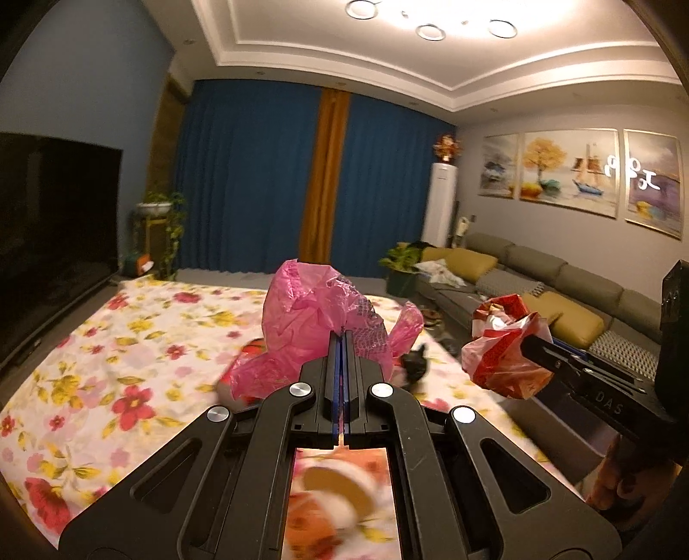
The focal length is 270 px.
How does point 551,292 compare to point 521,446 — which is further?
point 551,292

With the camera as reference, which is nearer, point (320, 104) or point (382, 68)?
point (382, 68)

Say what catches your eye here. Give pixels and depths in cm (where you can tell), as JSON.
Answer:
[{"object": "flowered tablecloth", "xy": [107, 344]}, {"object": "crumpled pink plastic bag", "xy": [314, 310], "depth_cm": 13.3}]

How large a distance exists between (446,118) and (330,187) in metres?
1.978

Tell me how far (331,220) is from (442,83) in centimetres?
227.1

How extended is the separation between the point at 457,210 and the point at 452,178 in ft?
1.633

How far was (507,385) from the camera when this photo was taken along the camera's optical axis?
0.537 feet

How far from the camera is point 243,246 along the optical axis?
2.997 meters

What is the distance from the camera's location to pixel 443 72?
6.961 ft

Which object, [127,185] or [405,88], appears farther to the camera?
[405,88]

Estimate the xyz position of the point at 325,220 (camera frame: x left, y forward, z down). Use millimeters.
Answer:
(194, 3159, -654)

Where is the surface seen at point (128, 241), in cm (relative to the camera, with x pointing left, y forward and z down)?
(170.2, 156.7, -25.9)

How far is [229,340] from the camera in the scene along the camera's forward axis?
1.449 ft

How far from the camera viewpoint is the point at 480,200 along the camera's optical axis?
287.9cm

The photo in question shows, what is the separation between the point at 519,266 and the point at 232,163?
3.275 m

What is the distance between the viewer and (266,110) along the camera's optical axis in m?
2.624

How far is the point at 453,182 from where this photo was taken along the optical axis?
3.079m

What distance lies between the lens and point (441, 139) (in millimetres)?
3070
